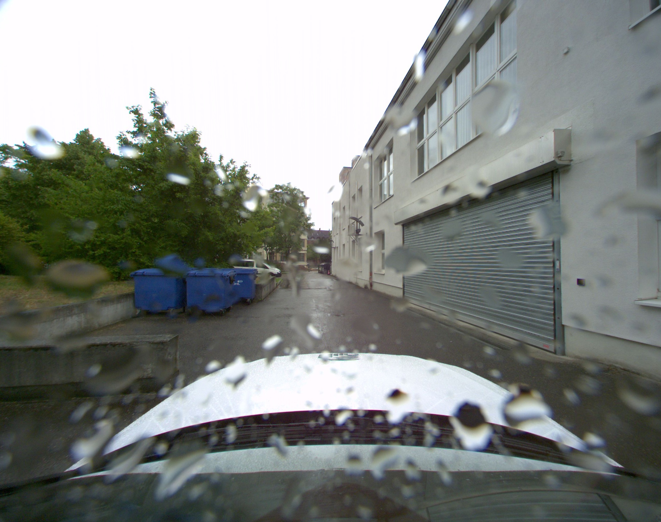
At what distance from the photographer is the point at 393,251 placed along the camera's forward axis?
11.6 metres

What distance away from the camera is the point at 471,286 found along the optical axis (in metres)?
6.38

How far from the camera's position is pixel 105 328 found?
18.7 ft

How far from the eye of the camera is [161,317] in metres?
6.89

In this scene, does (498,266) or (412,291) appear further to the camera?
(412,291)

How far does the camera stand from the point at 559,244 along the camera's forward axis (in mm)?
4261

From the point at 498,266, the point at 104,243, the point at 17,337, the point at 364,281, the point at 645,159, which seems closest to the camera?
the point at 645,159

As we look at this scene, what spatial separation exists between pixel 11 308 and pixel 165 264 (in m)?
5.74

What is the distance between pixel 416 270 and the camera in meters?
9.55

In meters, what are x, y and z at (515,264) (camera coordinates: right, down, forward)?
(3.73, 0.10, 5.11)

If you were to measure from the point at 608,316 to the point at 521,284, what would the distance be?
1.43 meters

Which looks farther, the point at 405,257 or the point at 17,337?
the point at 405,257

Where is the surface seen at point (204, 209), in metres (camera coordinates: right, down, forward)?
(-6.08, -2.29, 11.51)

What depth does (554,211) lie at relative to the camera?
430 centimetres

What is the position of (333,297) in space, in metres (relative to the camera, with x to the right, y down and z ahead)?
(-0.05, 1.72, 11.24)

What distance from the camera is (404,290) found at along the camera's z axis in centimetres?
1037

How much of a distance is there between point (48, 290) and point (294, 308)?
746cm

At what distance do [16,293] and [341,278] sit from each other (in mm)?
19709

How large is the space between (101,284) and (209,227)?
4.59m

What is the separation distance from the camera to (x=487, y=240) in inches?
230

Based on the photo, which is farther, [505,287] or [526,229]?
[505,287]

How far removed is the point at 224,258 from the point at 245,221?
8.02 feet

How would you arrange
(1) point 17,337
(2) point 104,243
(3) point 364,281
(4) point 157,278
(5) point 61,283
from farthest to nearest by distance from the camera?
(3) point 364,281, (2) point 104,243, (5) point 61,283, (4) point 157,278, (1) point 17,337
